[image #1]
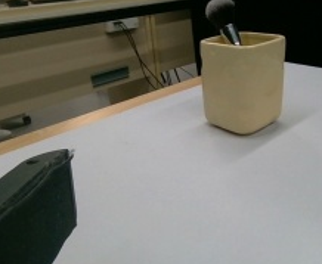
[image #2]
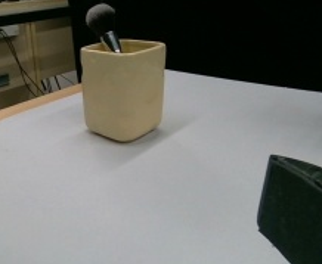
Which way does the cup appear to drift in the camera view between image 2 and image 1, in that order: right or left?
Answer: Right.
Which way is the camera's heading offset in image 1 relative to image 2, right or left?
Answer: Left.
